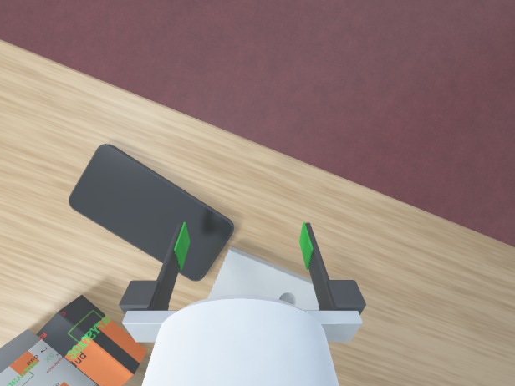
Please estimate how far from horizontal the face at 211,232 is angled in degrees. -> 0
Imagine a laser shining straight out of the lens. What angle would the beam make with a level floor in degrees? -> 85
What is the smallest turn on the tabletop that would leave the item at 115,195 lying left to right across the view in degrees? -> 33
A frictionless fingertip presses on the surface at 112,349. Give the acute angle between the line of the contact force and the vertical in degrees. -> 90
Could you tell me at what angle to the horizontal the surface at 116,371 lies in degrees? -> 0
